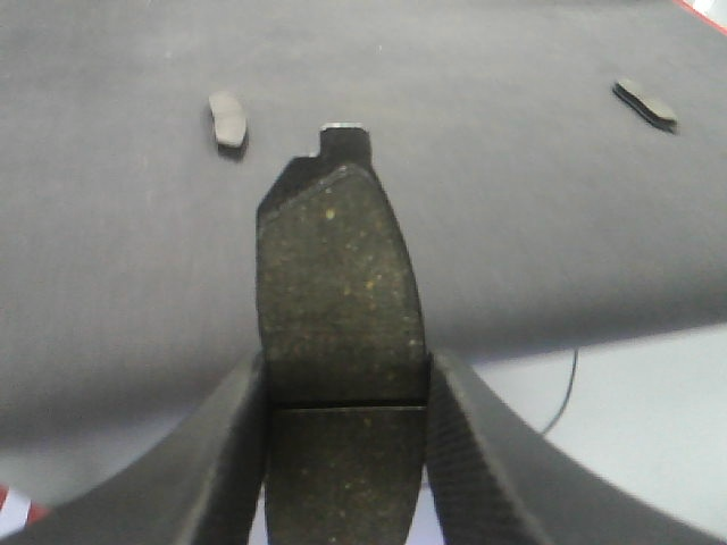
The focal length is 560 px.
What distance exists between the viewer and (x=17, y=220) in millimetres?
479

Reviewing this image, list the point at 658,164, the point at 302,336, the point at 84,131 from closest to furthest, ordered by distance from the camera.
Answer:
the point at 302,336 → the point at 84,131 → the point at 658,164

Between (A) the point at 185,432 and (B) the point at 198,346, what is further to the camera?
(B) the point at 198,346

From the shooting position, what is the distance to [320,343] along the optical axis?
4.57 inches

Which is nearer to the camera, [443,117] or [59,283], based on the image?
[59,283]

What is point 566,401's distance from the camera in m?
1.17

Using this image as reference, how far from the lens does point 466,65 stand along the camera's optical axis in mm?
765

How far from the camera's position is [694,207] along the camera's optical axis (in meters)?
0.58

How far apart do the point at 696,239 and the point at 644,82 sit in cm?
32.4

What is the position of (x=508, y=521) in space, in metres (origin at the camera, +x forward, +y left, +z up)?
(0.065, -0.018, -0.031)

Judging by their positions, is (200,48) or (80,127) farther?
(200,48)

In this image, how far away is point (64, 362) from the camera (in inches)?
15.64

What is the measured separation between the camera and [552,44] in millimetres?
841

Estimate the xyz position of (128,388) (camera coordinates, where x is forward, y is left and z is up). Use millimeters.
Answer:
(400, 154, -100)

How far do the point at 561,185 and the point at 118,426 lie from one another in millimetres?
468

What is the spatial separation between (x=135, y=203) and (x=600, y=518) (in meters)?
0.50

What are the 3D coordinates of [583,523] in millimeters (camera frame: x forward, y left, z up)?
(61, -26, -30)

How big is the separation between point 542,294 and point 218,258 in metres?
0.28

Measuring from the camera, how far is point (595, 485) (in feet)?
0.24

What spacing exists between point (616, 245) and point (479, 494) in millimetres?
511

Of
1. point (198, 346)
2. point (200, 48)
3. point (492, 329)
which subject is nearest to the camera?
point (198, 346)

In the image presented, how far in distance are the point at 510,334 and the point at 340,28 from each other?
538mm

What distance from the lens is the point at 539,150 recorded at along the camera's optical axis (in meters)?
0.63
